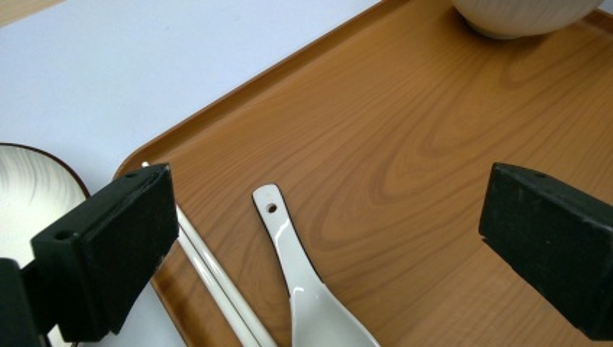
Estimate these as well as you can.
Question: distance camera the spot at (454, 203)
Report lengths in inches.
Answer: 7.2 in

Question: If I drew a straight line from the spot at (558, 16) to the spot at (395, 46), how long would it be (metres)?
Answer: 0.107 m

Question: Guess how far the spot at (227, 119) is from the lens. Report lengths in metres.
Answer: 0.223 m

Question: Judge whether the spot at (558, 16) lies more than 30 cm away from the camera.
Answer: no

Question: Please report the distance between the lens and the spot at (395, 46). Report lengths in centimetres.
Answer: 25.1 cm

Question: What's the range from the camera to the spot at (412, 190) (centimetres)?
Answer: 18.9 cm

